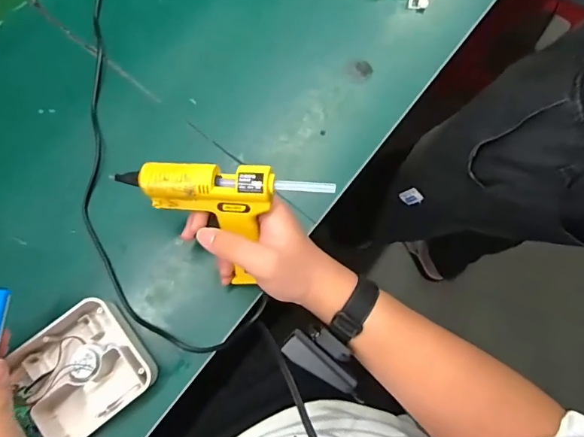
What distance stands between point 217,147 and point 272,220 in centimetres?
15.6

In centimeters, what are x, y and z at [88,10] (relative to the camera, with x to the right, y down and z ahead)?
(-24.2, -24.8, 50.5)

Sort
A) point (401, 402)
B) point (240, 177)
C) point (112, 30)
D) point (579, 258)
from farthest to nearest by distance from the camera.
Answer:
point (579, 258)
point (112, 30)
point (401, 402)
point (240, 177)

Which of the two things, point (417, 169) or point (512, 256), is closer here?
point (417, 169)

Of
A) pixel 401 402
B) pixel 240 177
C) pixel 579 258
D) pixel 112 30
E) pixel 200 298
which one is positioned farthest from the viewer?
pixel 579 258

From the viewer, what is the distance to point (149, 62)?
505 mm

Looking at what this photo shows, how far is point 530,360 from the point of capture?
1.238m

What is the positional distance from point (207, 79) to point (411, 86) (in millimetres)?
241

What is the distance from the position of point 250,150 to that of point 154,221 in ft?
0.438

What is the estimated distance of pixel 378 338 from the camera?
1.371 feet

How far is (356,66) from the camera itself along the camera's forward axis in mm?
533

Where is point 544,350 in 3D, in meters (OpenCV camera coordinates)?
(0.665, 0.348, 1.241)

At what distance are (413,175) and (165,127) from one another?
0.363m

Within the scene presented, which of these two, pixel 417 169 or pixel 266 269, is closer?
pixel 266 269

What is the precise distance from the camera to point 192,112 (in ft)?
1.654

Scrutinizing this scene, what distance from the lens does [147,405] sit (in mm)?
423

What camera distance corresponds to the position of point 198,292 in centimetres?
45.9

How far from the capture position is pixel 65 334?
1.344 ft

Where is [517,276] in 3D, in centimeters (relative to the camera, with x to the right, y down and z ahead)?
(60.1, 15.5, 124.7)

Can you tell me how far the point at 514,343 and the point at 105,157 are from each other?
118.2 centimetres

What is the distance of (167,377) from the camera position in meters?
0.431

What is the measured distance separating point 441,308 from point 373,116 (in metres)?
0.885

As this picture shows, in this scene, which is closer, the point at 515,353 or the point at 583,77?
the point at 583,77
